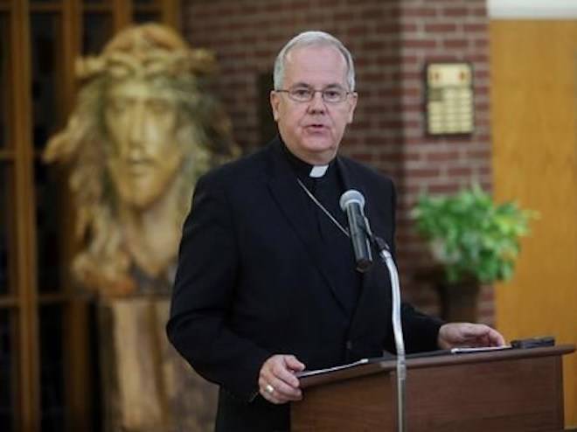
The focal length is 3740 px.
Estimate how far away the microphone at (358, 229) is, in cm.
850.0
